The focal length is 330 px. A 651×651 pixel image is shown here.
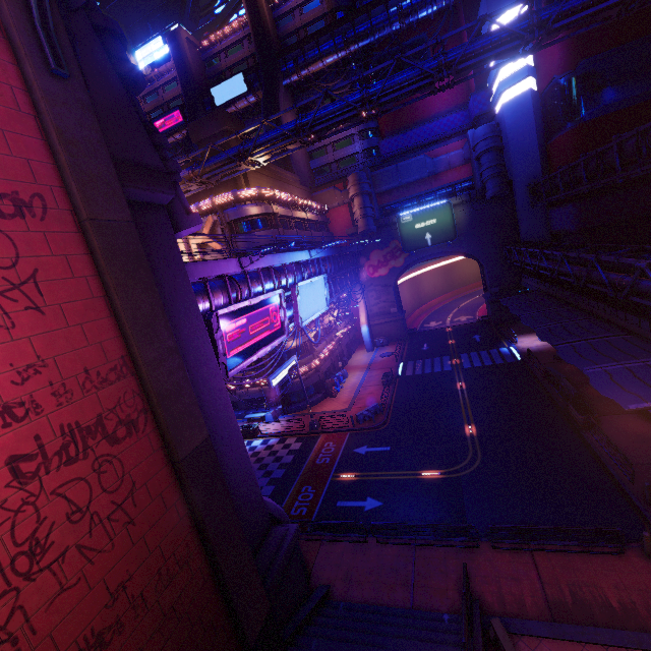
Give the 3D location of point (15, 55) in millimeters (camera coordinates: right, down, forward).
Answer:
(-6509, -5675, 6840)

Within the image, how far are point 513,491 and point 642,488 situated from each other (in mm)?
5617

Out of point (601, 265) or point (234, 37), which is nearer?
point (601, 265)

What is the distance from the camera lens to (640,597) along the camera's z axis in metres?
11.7

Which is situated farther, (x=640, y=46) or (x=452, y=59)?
(x=640, y=46)

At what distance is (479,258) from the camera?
45.5 m

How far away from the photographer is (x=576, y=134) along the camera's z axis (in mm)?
32000

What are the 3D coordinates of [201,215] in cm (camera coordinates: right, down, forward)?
(-1232, -1100, 3244)

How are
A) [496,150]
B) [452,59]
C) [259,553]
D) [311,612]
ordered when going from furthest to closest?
[496,150]
[452,59]
[311,612]
[259,553]

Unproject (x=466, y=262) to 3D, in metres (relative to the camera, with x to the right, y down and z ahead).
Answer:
(33.43, -14.85, 77.25)

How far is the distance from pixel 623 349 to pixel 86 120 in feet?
82.0

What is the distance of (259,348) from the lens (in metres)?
17.5

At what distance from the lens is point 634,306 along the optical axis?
1941 cm

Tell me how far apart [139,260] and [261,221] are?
2601cm

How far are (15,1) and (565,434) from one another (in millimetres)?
29702

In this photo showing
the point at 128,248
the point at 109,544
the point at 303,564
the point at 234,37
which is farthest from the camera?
the point at 234,37

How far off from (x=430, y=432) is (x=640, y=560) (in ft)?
43.2

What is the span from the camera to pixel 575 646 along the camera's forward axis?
10.8 meters

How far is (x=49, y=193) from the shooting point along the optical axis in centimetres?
698

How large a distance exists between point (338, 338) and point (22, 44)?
3860cm

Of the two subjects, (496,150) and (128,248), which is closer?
(128,248)

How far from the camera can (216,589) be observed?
360 inches

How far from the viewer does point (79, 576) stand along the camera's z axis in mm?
6215
